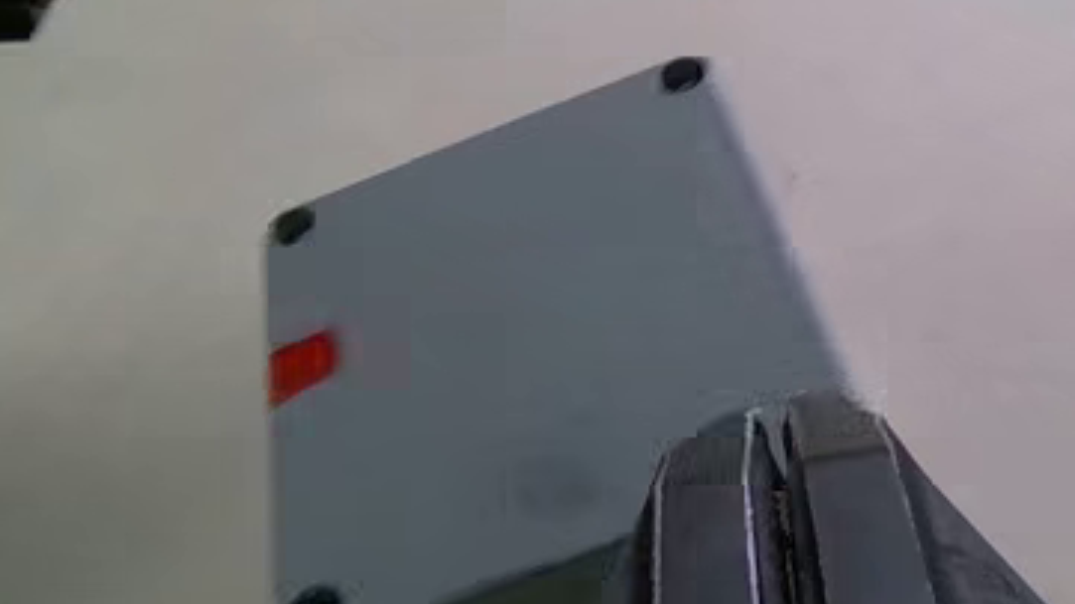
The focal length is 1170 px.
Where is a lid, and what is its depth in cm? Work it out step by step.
Location: (534, 346)
Edges: (272, 447), (785, 245)
Span in pixels = √((785 − 272)² + (447 − 245)²) = 551 px
True span ≈ 6.5 cm
Distance from the camera = focal length × true span / span in pixels = 1170 × 6.5 / 551 = 13.8 cm
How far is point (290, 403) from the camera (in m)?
0.14
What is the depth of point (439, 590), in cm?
12.0
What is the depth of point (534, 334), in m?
0.14
